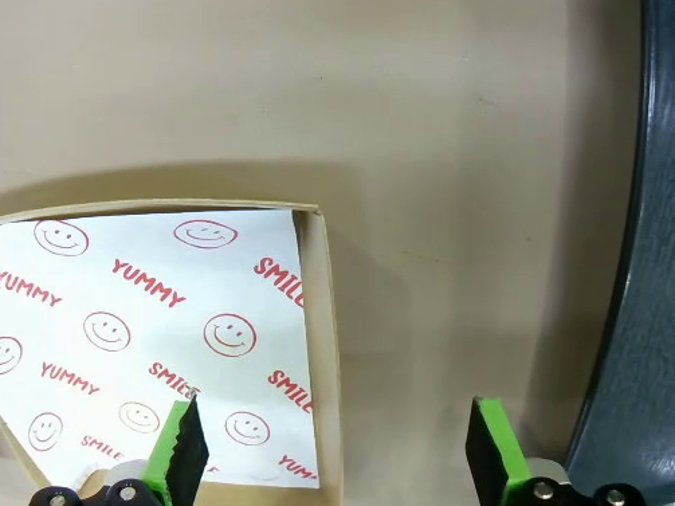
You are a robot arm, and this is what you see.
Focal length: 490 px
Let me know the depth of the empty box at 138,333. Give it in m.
0.158

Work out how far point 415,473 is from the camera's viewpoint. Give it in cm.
18.3

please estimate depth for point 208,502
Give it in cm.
18.8

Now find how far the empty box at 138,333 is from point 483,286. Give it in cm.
11.7

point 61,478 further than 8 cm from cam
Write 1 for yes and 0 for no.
1

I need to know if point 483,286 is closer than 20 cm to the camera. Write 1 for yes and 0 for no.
1

